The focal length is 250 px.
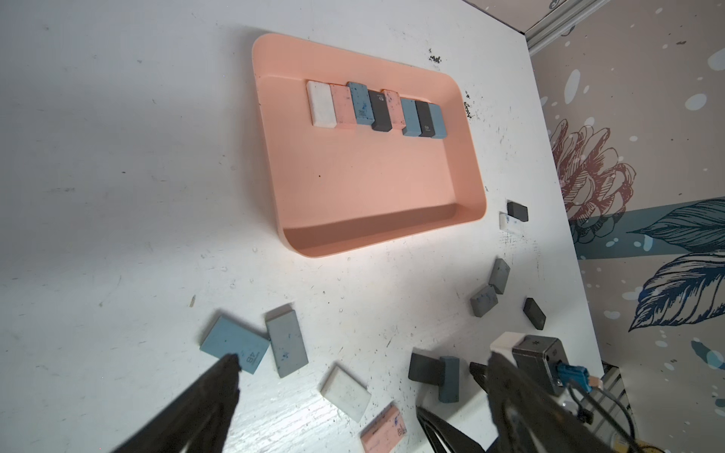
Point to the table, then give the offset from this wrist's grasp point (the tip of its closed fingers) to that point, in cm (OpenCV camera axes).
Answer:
[118, 157], offset (-17.7, -9.4, 9.0)

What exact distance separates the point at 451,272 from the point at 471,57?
14.44 inches

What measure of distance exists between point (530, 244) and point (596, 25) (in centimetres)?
47.5

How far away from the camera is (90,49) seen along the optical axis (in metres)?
0.188

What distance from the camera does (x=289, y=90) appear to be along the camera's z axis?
0.857 feet

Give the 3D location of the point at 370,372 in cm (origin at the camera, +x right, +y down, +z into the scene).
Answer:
(1.0, 14.2, 25.7)

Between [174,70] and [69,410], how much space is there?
234 millimetres

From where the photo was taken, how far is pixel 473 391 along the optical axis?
1.058ft

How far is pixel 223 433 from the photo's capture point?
3.35 inches

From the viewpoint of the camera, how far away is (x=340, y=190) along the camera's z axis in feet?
0.892

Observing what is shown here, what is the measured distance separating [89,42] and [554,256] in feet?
2.199

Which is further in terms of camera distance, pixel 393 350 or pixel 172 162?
pixel 393 350

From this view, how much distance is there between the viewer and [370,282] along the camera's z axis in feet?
0.899

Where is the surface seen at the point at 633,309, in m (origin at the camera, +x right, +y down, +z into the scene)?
(0.552, 0.167, 0.515)

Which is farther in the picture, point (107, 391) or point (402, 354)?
point (402, 354)

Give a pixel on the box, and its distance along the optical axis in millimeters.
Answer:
(353, 188), 281 millimeters

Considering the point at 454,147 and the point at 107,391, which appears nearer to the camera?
the point at 107,391

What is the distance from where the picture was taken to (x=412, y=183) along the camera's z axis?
32.8 cm

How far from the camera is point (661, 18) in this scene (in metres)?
0.454
